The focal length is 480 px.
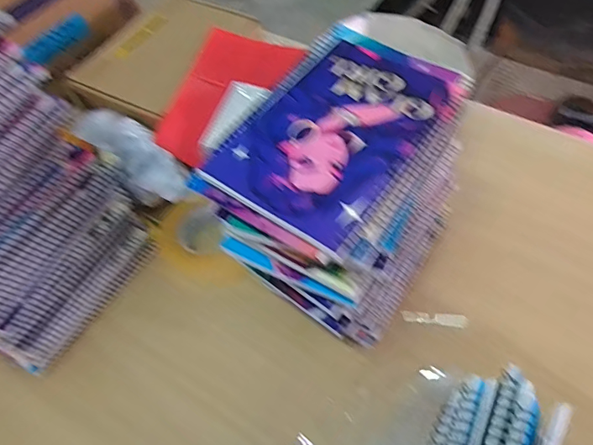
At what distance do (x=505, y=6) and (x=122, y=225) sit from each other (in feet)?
6.889

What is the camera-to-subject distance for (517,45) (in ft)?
6.916

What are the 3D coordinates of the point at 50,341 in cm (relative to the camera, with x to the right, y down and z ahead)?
(-29.4, 14.1, 64.5)

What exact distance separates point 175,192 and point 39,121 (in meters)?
0.223

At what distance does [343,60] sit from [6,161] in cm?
33.4

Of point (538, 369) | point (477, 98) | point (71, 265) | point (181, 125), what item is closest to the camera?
point (538, 369)

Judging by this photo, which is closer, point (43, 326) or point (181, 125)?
point (43, 326)

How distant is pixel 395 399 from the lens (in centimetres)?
57.0

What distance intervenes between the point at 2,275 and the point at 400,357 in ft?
1.458

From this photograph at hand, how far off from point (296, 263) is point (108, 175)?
0.969ft

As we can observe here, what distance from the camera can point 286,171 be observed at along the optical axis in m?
0.394

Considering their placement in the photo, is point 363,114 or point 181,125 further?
point 181,125

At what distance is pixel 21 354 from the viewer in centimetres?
62.1

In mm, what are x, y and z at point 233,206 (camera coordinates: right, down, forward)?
(-51, -15, 417)

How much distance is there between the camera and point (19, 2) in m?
0.927

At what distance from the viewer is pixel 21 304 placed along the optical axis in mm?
592

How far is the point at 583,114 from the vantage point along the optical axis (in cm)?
89.1

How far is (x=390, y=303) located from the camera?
546mm

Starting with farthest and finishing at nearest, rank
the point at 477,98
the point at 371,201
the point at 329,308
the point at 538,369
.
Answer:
the point at 477,98 → the point at 538,369 → the point at 329,308 → the point at 371,201

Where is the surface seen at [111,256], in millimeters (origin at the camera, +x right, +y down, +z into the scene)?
(-239, 42, 677)

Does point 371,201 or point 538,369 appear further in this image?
point 538,369

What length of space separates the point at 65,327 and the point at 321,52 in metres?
0.468

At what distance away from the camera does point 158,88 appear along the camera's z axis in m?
1.000
